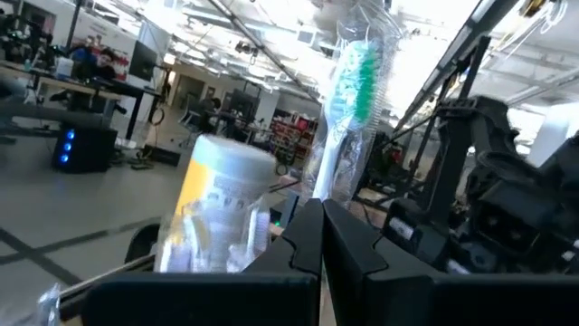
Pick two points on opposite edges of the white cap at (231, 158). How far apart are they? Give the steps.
Real size ≈ 10.2 cm
Edges: (194, 147), (274, 171)
Apparent size = √((274 − 194)² + (171 − 147)²) = 84 px
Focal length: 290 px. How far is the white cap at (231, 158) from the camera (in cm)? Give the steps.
Distance = focal length × real size / apparent size = 290 × 10.2 / 84 = 35.2 cm
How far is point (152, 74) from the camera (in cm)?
366.1
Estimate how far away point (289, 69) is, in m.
4.583
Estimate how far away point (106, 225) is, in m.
2.049
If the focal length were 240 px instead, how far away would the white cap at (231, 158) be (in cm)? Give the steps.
Distance = focal length × real size / apparent size = 240 × 10.2 / 84 = 29.1 cm
